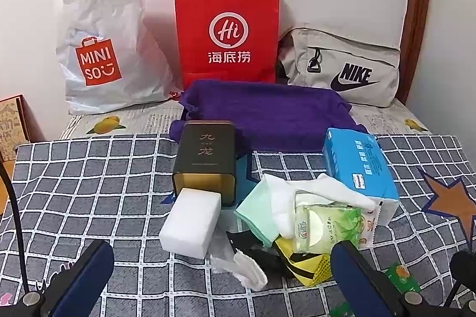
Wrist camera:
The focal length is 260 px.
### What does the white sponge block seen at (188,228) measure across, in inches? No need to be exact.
2 inches

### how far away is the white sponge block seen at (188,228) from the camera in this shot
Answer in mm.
274 millimeters

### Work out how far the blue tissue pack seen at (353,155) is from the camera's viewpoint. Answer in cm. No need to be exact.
35 centimeters

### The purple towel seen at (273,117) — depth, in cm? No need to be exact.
52 centimeters

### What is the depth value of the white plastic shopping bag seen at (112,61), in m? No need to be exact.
0.45 meters

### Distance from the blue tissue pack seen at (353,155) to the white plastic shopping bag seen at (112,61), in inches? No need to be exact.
18 inches

